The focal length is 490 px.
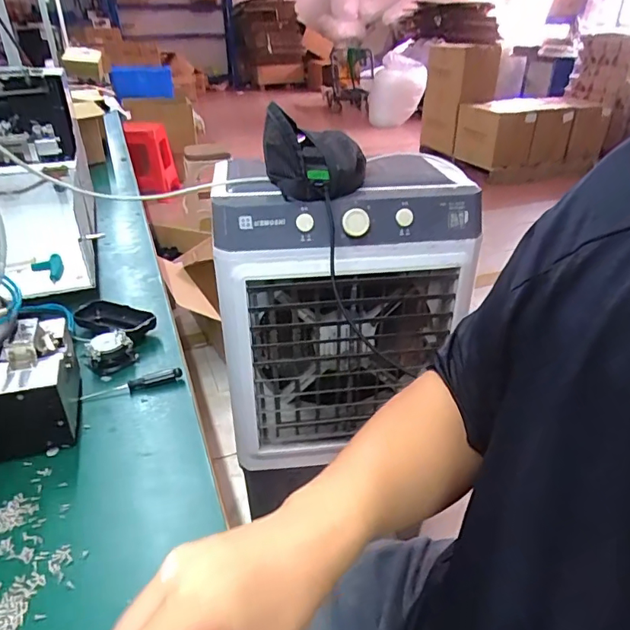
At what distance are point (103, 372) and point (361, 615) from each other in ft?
1.266

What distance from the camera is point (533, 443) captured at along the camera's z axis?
297mm

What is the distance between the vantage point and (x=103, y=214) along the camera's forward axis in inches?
39.88

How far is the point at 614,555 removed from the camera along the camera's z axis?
237 mm

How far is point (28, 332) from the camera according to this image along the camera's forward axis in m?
0.475

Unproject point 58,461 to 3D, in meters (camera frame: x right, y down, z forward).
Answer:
(-0.246, 0.141, 0.469)

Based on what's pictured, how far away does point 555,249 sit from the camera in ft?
1.010

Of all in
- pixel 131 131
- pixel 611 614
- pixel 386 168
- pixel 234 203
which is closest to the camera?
pixel 611 614

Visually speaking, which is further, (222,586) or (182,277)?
(182,277)

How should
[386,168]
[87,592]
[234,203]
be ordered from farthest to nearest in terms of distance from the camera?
1. [386,168]
2. [234,203]
3. [87,592]

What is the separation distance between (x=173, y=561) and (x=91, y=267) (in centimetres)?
55.8

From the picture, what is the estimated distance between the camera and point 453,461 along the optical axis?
402 millimetres

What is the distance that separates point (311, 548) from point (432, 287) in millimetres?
552

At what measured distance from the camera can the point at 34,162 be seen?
31.16 inches

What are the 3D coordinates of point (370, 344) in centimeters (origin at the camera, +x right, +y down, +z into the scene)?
(9.2, 4.9, 81.1)

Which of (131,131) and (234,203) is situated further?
(131,131)

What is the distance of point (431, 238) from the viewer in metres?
0.733

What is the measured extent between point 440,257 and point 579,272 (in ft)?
1.533

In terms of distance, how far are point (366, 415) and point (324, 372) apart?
0.401ft

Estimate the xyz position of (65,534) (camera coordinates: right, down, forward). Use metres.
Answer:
(-0.206, 0.181, 0.402)

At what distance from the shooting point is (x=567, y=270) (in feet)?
0.961

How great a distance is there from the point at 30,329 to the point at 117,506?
0.637 ft

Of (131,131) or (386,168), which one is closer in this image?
(386,168)
